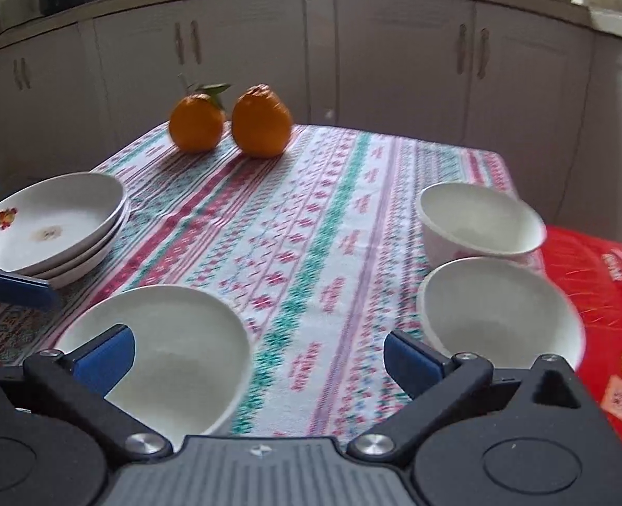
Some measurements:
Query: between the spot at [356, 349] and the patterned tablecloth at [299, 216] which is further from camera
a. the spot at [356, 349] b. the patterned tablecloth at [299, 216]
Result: b
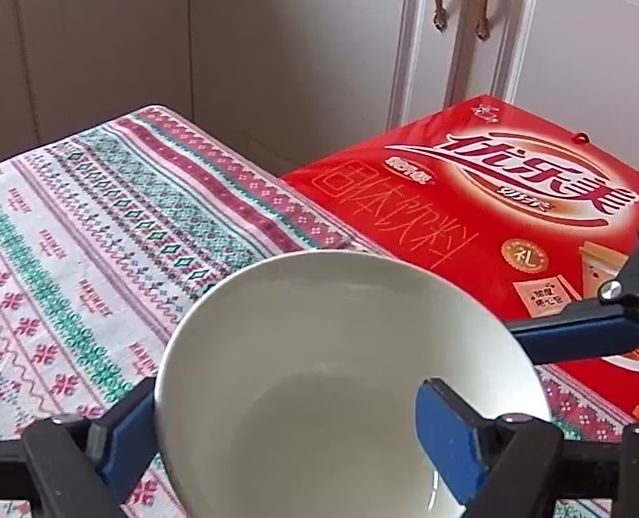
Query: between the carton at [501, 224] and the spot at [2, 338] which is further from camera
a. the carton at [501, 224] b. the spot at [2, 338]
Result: a
